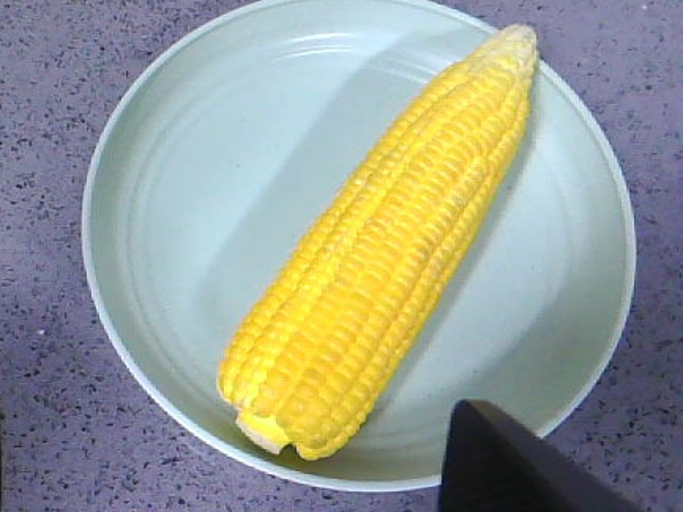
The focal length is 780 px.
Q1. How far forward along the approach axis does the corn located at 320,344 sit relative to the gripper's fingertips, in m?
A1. 0.115 m ahead.

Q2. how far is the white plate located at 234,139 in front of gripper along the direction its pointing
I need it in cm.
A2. 21.0 cm along the approach axis.

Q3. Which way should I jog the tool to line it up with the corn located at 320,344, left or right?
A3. Right, as far as I can tell.

